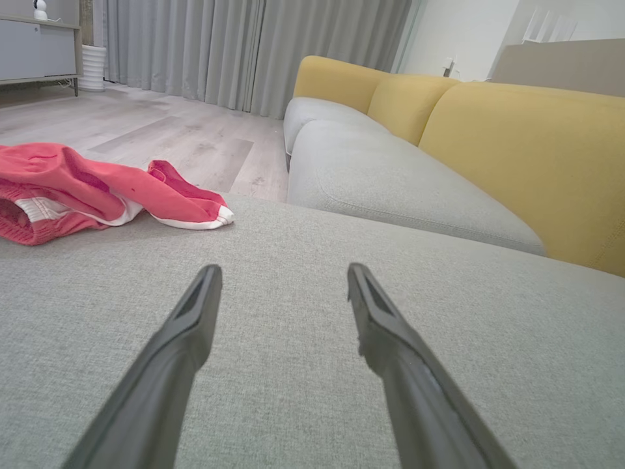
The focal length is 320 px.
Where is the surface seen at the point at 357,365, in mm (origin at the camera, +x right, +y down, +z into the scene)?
(31, 91, 221)

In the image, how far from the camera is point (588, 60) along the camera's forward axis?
47.17 inches

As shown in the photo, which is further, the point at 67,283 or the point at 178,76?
the point at 178,76

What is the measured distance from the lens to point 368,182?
735 mm

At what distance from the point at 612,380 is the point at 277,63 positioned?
3663 mm

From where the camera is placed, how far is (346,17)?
3.233 m

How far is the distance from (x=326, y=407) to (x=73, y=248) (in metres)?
0.244

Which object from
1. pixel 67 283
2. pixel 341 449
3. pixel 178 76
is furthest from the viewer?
pixel 178 76

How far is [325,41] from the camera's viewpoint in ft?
10.831

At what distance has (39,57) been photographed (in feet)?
6.130

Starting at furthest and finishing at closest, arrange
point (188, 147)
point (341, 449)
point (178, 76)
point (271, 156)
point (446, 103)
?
point (178, 76) → point (271, 156) → point (188, 147) → point (446, 103) → point (341, 449)

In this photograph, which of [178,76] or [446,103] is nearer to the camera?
[446,103]

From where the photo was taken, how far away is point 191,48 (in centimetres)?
321.0

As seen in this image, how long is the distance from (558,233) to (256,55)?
10.911ft

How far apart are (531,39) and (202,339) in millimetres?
2171

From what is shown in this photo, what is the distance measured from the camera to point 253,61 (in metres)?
3.322

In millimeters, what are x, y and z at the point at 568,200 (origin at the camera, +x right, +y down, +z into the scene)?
(599, -78, 787)

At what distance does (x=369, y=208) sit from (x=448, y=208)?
0.637 ft

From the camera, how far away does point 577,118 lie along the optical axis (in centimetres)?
83.0

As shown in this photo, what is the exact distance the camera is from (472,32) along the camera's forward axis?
201.7 cm

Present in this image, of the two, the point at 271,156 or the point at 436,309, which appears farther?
the point at 271,156

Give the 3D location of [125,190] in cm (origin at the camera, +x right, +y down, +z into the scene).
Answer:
(-17.3, -4.1, 28.2)

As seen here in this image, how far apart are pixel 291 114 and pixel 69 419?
2.247 meters
